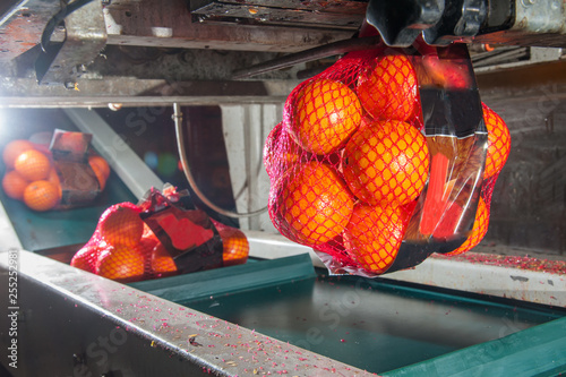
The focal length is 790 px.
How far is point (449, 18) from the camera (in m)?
0.53
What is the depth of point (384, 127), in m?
0.67
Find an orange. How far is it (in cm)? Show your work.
Location: (386, 163)
Edges: (345, 180), (426, 146)
Span in pixels = sqrt((426 - 345)^2 + (180 - 146)^2) = 88 px
Physical span ≈ 7.3 cm
Distance from the camera = focal length * physical span / span in pixels = 790 * 7.3 / 88 = 65.5 cm
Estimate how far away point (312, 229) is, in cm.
68.9
